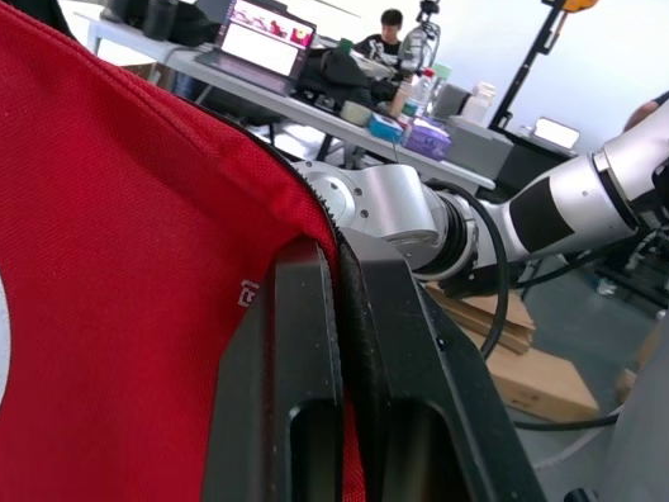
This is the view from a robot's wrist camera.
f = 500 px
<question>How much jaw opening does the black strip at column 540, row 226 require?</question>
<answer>3.2 cm</answer>
